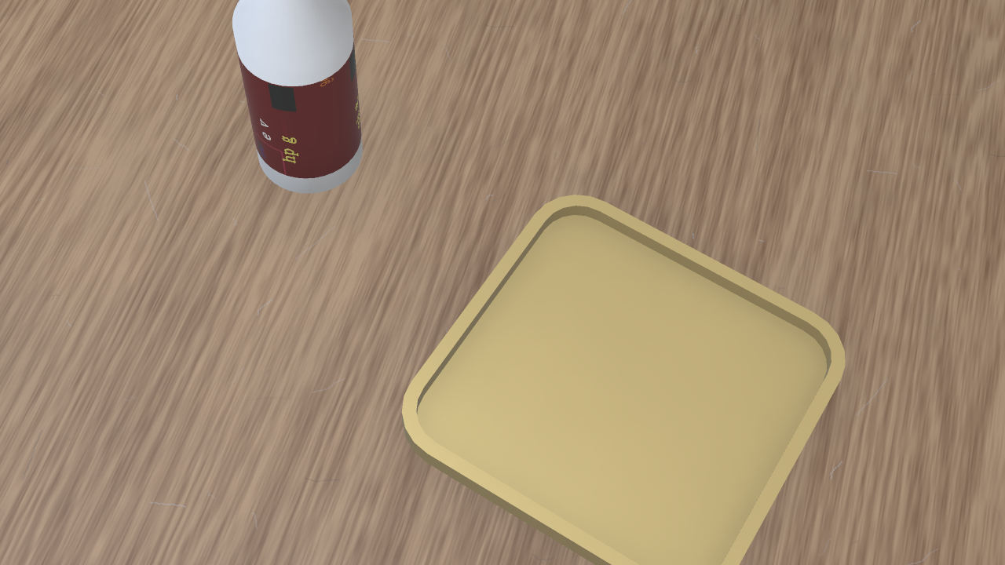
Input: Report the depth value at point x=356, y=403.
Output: About 685 millimeters
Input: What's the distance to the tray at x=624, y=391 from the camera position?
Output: About 692 millimeters
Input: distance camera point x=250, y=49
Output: About 653 millimeters
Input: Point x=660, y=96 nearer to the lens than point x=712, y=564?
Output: No
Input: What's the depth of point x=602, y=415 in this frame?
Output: About 685 millimeters
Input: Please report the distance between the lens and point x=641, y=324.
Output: About 712 millimeters
